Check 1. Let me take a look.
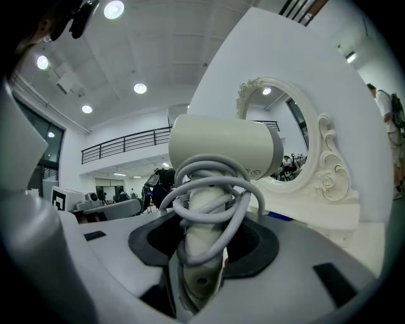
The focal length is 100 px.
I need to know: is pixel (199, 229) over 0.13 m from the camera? no
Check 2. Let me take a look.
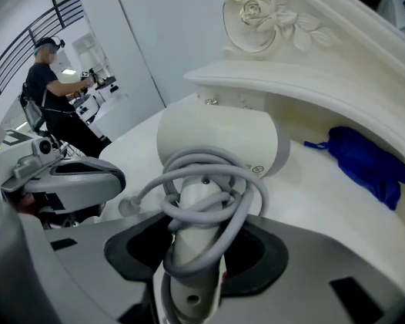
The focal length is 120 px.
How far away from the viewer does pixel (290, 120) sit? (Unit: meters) 0.15 m
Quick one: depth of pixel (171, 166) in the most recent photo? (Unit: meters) 0.09 m
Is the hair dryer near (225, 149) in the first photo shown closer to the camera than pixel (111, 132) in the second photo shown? yes
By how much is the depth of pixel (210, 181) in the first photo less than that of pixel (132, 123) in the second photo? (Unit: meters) 0.82 m
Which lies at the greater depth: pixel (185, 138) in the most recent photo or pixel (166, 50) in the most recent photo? pixel (166, 50) in the most recent photo
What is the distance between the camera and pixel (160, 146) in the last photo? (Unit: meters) 0.09 m
